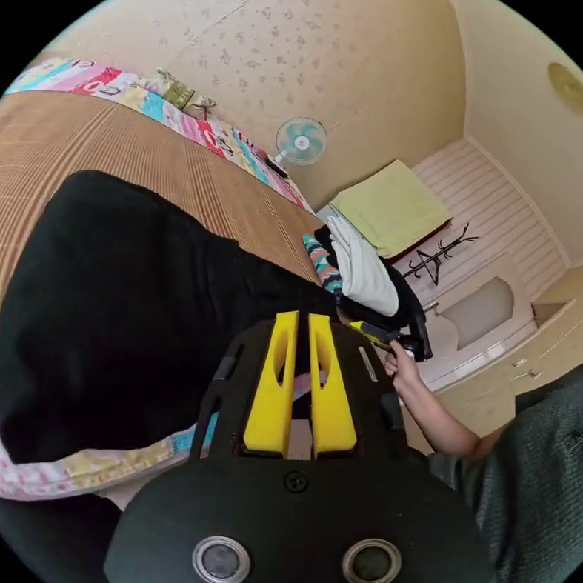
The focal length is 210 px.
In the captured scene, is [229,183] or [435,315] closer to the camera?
[229,183]

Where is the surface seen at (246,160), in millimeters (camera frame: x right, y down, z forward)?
(-276, -789, 1124)

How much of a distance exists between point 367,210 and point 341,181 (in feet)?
1.586

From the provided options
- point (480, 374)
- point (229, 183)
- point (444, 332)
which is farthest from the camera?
point (444, 332)

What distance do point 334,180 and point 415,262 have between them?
1397 millimetres

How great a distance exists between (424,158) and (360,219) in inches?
59.88

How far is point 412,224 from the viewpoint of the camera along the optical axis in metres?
2.149

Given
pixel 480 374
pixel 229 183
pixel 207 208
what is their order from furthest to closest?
1. pixel 480 374
2. pixel 229 183
3. pixel 207 208

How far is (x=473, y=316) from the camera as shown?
6.286ft

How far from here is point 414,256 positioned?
2318mm

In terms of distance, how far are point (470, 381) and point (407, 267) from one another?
1.533 metres

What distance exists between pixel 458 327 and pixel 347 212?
6.443 ft

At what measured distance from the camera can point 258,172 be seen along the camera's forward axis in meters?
1.133

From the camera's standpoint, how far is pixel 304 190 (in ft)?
7.507

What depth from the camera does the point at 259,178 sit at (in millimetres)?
1067

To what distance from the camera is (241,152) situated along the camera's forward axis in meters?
1.167

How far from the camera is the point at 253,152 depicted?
1421mm

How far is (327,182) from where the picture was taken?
2.320m

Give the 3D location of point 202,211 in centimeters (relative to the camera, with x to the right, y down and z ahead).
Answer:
(-22.3, -20.4, 48.8)

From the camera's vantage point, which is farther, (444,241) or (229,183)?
(444,241)

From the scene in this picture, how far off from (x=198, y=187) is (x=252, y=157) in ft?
3.207

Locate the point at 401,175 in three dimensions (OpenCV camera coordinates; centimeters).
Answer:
(134.2, -150.6, 221.1)

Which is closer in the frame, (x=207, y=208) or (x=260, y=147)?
(x=207, y=208)
